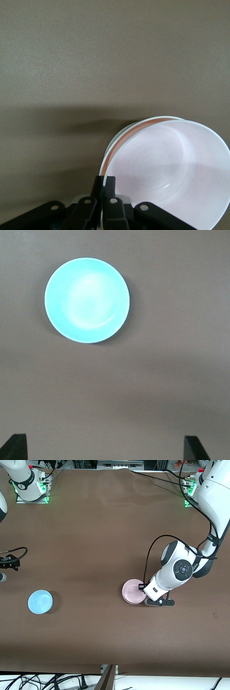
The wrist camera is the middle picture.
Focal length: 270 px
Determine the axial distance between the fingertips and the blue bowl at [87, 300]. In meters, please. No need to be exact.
~0.26 meters

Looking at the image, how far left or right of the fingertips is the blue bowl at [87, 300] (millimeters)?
45 millimeters left

